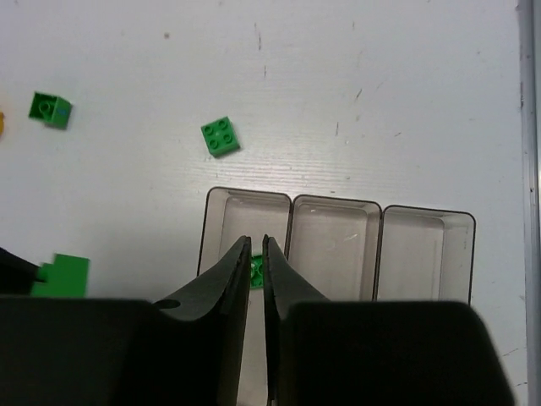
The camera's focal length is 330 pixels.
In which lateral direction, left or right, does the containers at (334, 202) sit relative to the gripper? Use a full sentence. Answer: To bring the tool in line with the containers at (334, 202), nudge it right.
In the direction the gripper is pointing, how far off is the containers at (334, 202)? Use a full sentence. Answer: In the pointing direction, the distance still to close between the jaws and the containers at (334, 202) is 14.4 cm.
